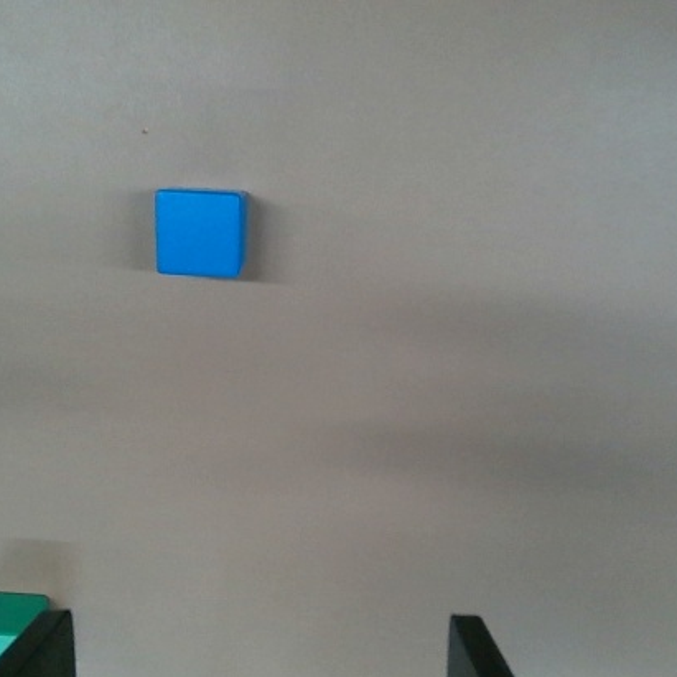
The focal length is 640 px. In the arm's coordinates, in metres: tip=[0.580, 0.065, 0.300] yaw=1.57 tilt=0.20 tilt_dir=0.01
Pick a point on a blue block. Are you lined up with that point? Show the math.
Blue block: at (201, 223)
Spot straight below the gripper: (289, 345)
Gap right in the image ≈ -0.050 m
Gap up in the image ≈ 0.088 m
Image right, in the arm's axes = (cos(yaw), sin(yaw)) = (cos(1.57), sin(1.57)) = (0.001, 1.000)
Image up, in the arm's axes = (-sin(yaw), cos(yaw)) = (-1.000, 0.001)
Move = gap right × image right + gap up × image up = -0.050 × (0.001, 1.000) + 0.088 × (-1.000, 0.001) = (-0.088, -0.050) m
Goal = tip + move = (0.580, 0.065) + (-0.088, -0.050) = (0.492, 0.015) m
Distance to move = √((-0.088)² + (-0.050)²) = 0.101 m
Lined up (within 0.02 m)? 0.101 ≥ 0.02, so no
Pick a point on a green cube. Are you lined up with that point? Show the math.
Green cube: at (0, 616)
Spot straight below the gripper: (289, 345)
Gap right in the image ≈ -0.233 m
Gap up in the image ≈ -0.211 m
Image right, in the arm's axes = (cos(yaw), sin(yaw)) = (cos(1.57), sin(1.57)) = (0.001, 1.000)
Image up, in the arm's axes = (-sin(yaw), cos(yaw)) = (-1.000, 0.001)
Move = gap right × image right + gap up × image up = -0.233 × (0.001, 1.000) + (-0.211) × (-1.000, 0.001) = (0.211, -0.233) m
Goal = tip + move = (0.580, 0.065) + (0.211, -0.233) = (0.791, -0.168) m
Distance to move = √(0.211² + (-0.233)²) = 0.314 m
Lined up (within 0.02 m)? 0.314 ≥ 0.02, so no
